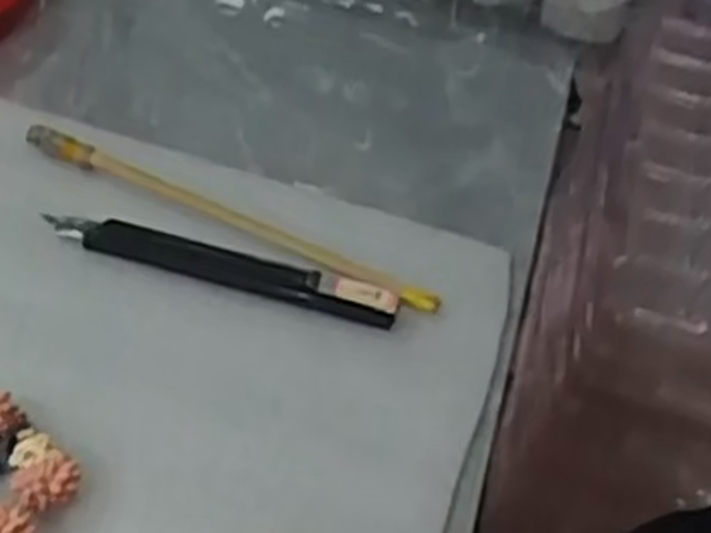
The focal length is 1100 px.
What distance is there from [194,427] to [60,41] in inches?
9.23

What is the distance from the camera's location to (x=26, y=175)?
438 mm

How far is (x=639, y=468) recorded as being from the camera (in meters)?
0.740

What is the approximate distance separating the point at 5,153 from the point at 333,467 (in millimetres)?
192

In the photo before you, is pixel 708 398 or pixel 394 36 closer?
pixel 394 36

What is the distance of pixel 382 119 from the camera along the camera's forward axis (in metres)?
0.551

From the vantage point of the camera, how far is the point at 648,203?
2.487 ft

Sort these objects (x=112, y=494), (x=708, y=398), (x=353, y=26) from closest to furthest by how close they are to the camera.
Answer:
(x=112, y=494), (x=353, y=26), (x=708, y=398)

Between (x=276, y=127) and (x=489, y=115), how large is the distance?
11.1cm

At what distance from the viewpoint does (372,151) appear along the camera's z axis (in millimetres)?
512

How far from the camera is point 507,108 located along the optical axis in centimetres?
55.1

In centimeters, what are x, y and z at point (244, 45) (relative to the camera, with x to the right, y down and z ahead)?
(-5.7, -11.3, 55.6)

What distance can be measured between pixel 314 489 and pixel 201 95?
219 mm

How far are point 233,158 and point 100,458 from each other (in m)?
0.169

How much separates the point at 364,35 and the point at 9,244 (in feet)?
0.797

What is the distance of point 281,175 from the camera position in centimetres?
47.4

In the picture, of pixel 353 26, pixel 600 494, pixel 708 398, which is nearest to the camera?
pixel 353 26

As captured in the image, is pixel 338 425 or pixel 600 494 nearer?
pixel 338 425

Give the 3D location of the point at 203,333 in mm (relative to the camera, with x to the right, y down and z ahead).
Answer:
(-55, 24, 392)

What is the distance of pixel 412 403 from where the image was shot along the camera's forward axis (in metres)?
0.396

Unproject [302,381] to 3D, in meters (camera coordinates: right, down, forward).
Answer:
(-0.019, 0.040, 0.388)

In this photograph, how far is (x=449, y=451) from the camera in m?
0.385

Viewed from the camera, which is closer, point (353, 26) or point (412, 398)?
point (412, 398)
